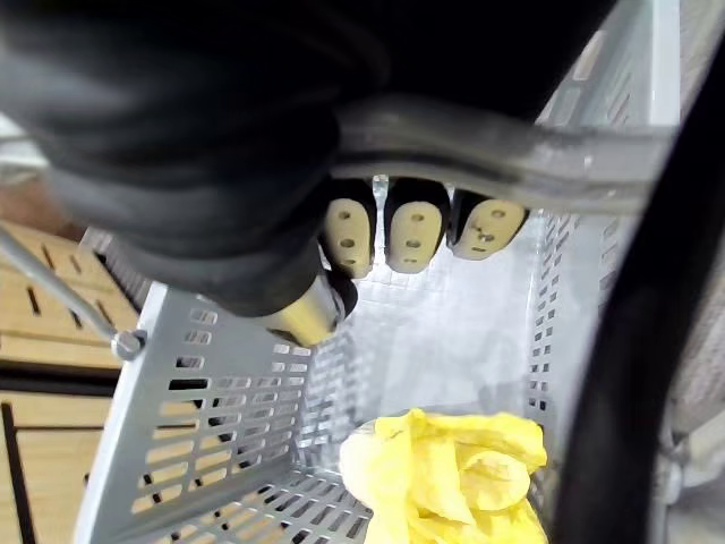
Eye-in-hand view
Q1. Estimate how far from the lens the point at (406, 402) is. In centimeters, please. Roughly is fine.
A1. approx. 32 cm

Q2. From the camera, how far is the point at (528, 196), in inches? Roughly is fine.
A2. approx. 3 in

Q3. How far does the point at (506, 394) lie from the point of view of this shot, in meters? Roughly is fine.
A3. approx. 0.29 m

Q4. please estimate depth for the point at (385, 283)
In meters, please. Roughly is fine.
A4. approx. 0.35 m

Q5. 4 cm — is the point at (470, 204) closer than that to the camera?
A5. no

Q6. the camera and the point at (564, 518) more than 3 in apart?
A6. yes

